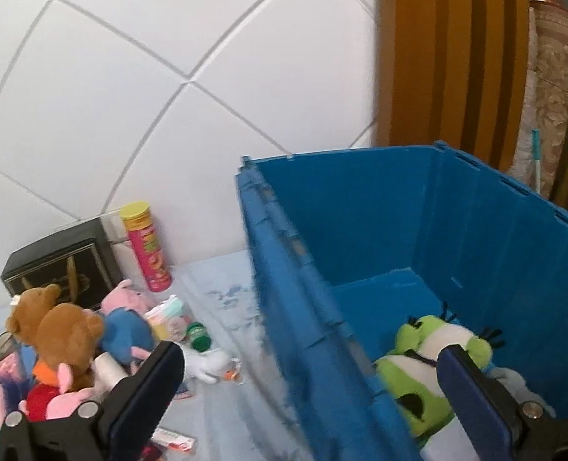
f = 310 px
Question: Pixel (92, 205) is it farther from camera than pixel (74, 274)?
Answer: yes

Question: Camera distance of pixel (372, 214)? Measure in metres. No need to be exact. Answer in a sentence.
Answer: The camera sees pixel (372, 214) at a depth of 0.60 m.

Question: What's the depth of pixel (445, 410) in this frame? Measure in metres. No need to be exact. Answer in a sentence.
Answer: Pixel (445, 410) has a depth from the camera of 0.30 m.

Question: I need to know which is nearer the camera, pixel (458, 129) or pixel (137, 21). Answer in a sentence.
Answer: Between pixel (458, 129) and pixel (137, 21), the one more in the foreground is pixel (137, 21).

